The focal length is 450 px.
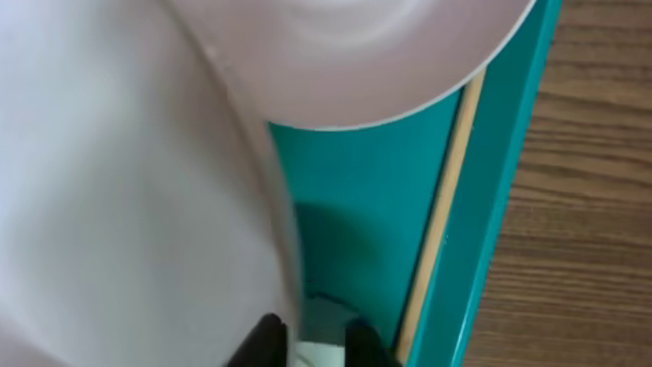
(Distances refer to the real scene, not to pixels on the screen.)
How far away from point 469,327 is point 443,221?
0.176 feet

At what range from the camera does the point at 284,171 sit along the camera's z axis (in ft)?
0.61

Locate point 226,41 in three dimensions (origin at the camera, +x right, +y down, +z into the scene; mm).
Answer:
(-35, -50, 155)

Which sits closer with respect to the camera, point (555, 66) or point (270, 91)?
point (270, 91)

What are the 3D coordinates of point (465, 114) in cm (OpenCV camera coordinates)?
(5.6, -2.8, 17.9)

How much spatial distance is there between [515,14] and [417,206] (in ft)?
0.31

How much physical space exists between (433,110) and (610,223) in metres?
0.11

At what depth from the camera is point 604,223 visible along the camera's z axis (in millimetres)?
210

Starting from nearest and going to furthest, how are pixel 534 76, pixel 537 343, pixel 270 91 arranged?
1. pixel 270 91
2. pixel 534 76
3. pixel 537 343

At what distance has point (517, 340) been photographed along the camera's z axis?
0.23 meters

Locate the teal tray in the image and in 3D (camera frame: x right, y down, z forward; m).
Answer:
[356, 192], at (0.013, 0.004, 0.192)

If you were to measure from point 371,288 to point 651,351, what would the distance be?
0.16 metres

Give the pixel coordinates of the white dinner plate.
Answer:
(84, 207)

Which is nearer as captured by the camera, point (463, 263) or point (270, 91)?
point (270, 91)

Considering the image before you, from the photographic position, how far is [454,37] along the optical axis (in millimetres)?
138

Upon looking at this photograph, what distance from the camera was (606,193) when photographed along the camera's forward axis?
204 mm

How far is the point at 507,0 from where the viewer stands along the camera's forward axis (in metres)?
0.12

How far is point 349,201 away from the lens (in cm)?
19.3

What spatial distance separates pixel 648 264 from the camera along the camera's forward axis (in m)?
0.22
